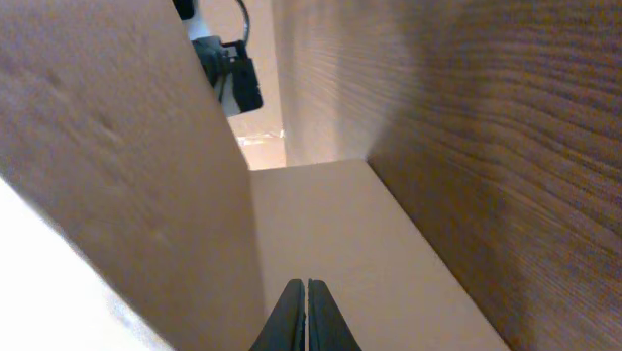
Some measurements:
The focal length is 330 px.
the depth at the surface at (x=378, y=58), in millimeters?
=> 226 millimeters.
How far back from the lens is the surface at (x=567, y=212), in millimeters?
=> 103 millimeters.
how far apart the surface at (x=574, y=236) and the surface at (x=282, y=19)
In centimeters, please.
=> 63.9 centimeters.
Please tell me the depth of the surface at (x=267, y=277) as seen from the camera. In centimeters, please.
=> 16.7 centimeters.
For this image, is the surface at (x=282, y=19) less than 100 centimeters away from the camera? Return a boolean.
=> True
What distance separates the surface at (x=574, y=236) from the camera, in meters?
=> 0.102 meters.
